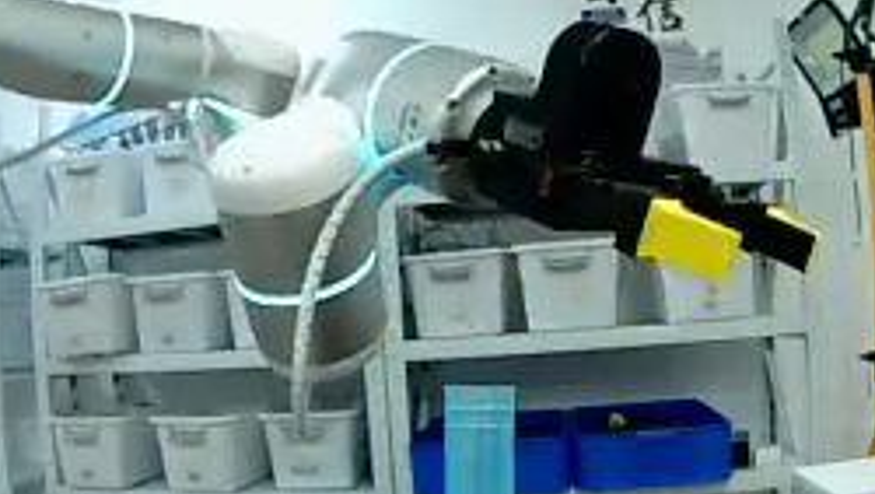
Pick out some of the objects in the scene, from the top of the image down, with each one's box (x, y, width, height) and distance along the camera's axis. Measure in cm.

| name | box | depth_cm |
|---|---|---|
| white storage bin | [665, 84, 115, 98] | 192.7 |
| white storage bin | [49, 151, 95, 77] | 211.4 |
| white storage bin | [514, 238, 106, 95] | 193.3 |
| white storage bin | [402, 249, 106, 91] | 201.5 |
| white storage bin | [126, 273, 105, 81] | 207.3 |
| white storage bin | [35, 277, 101, 80] | 200.1 |
| blue plastic bin | [567, 399, 165, 91] | 184.2 |
| white storage bin | [262, 410, 106, 80] | 206.1 |
| white storage bin | [150, 413, 116, 81] | 203.9 |
| white storage bin | [56, 413, 105, 77] | 204.1 |

